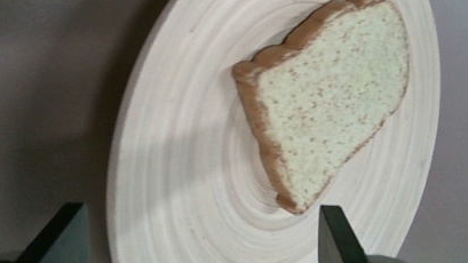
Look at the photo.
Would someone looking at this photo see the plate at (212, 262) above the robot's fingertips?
No.

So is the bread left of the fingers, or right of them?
The bread? right.

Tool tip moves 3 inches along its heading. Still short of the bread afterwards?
yes

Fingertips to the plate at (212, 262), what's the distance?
Something like 4.5 inches.

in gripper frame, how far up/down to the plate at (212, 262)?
The gripper should go 2.5 inches down.

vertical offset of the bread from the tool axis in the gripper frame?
I'd say 1.4 inches up.

